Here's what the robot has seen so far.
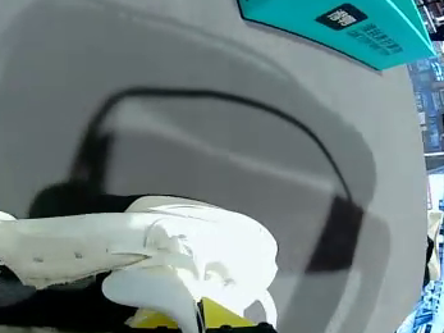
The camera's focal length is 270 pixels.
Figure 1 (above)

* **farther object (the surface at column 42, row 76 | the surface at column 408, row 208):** the surface at column 408, row 208
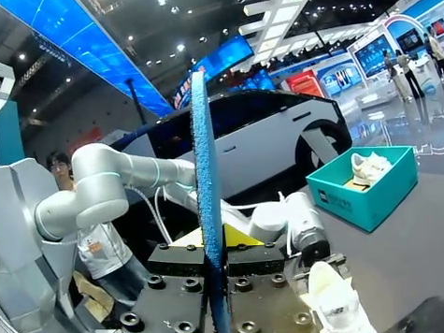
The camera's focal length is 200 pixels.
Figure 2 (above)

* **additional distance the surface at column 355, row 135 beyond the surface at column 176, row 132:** 199.2 cm
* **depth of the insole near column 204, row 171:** 9.2 cm
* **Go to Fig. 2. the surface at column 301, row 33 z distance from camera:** 594.2 cm
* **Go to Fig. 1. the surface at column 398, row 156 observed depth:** 48.2 cm
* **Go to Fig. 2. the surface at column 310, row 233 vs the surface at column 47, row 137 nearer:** the surface at column 310, row 233
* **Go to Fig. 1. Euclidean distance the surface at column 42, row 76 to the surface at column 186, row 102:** 12.7 cm
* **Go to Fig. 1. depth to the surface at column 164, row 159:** 22.2 cm
